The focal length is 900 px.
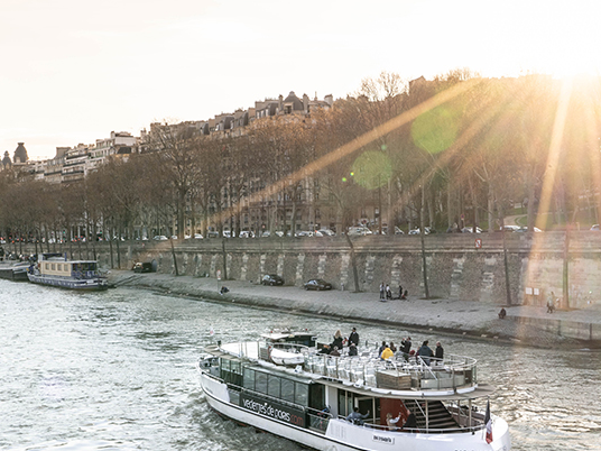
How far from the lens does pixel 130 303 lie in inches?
2977

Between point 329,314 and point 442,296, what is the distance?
8.87m

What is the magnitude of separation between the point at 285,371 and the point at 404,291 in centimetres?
3587

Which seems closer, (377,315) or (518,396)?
(518,396)

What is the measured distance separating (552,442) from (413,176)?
46.4 m

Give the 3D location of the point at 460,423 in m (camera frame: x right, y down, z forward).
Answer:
(4.58, 5.68, 25.97)

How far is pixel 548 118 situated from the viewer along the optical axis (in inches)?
2390

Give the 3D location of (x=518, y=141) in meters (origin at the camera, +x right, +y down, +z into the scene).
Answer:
(15.17, -5.82, 62.63)

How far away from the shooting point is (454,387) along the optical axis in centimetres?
2534

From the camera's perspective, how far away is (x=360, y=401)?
26598mm

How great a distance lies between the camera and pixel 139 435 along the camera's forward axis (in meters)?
29.4

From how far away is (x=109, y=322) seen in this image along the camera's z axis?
200ft

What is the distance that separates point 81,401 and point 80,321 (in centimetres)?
2836

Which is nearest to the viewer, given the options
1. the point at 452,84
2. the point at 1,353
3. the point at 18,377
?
the point at 18,377

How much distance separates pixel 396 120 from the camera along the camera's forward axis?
2749 inches

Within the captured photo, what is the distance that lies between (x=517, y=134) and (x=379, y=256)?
1498 cm

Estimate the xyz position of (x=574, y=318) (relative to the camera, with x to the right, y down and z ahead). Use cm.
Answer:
(1446, 487, 4775)

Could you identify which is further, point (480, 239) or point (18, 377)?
point (480, 239)

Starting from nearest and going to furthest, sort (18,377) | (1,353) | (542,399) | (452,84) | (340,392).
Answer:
1. (340,392)
2. (542,399)
3. (18,377)
4. (1,353)
5. (452,84)

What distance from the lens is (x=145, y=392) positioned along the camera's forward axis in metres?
36.2

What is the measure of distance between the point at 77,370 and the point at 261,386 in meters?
14.5

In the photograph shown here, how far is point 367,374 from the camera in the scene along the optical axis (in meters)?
26.9
